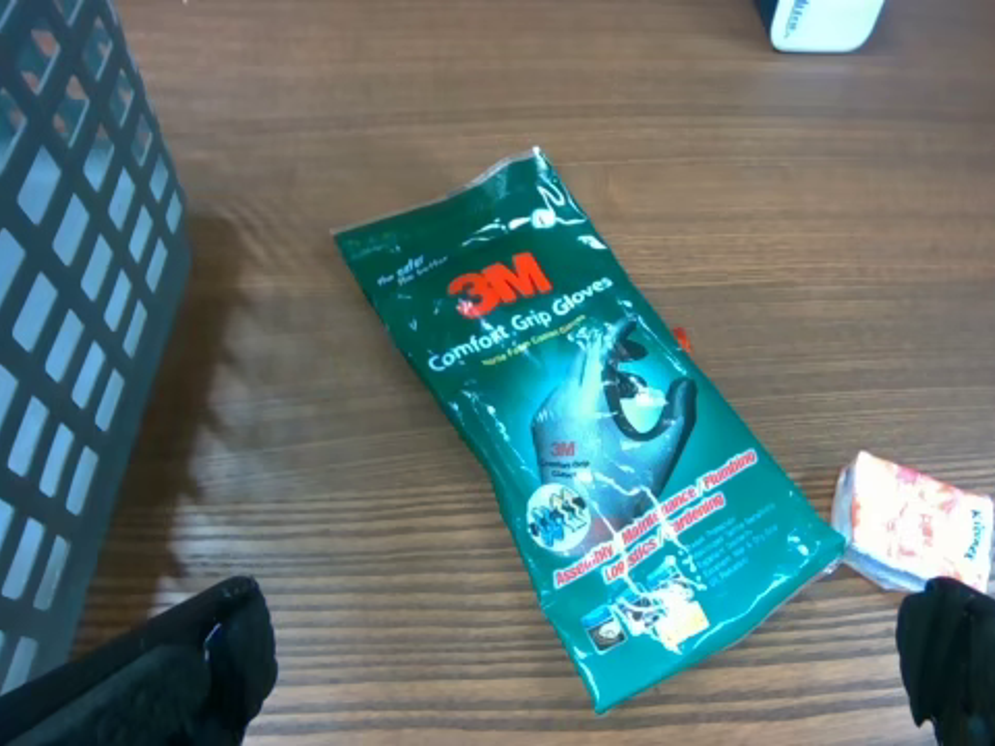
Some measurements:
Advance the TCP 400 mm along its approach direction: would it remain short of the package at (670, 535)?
No
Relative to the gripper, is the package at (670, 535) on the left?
No
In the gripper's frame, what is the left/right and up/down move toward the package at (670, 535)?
Right: 35 mm, then down: 133 mm
